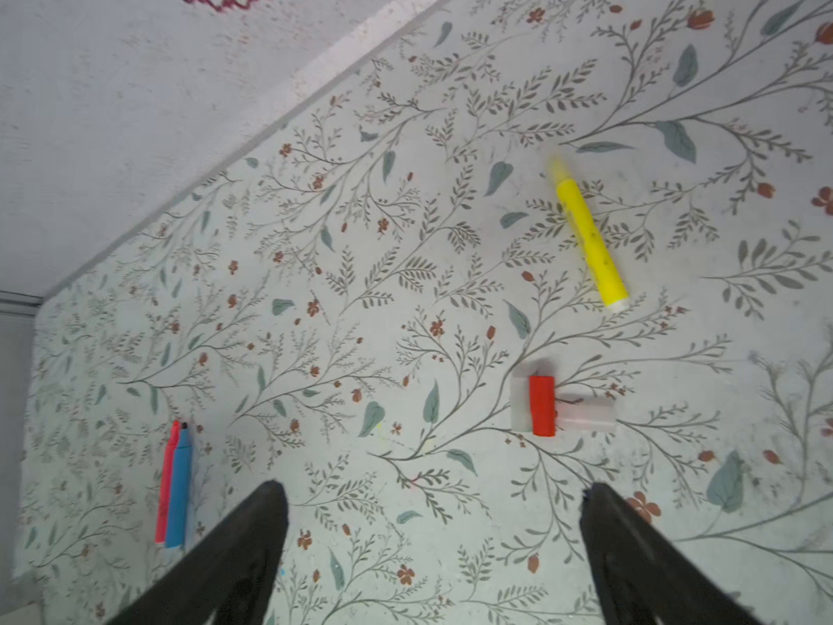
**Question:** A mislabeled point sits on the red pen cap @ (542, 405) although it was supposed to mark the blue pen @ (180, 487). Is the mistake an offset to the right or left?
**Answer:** Right

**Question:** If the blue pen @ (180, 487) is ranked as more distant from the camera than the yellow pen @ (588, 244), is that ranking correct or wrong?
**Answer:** Correct

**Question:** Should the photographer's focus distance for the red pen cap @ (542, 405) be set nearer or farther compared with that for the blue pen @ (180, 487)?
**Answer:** Nearer

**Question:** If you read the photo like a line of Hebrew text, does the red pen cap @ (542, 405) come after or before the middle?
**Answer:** Before

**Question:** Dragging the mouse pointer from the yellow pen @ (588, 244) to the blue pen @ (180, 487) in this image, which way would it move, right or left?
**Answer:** Left

